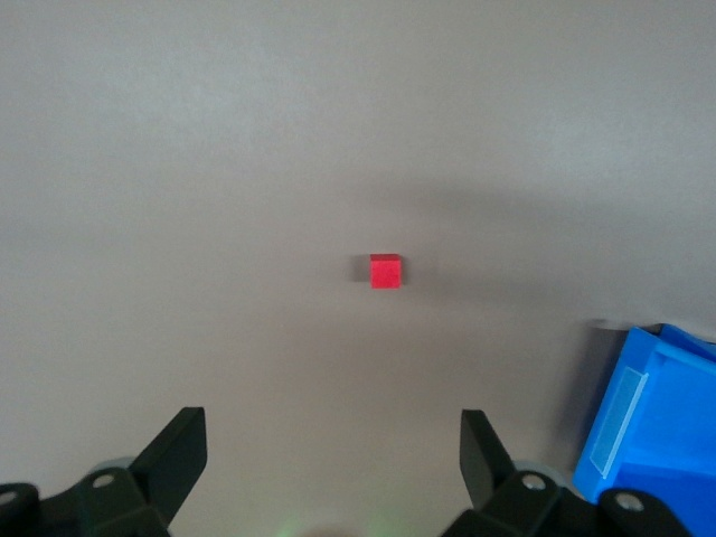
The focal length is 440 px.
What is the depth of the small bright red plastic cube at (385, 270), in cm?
53.1
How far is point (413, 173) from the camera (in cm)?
51.9
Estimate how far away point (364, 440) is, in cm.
62.1
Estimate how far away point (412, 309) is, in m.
0.567
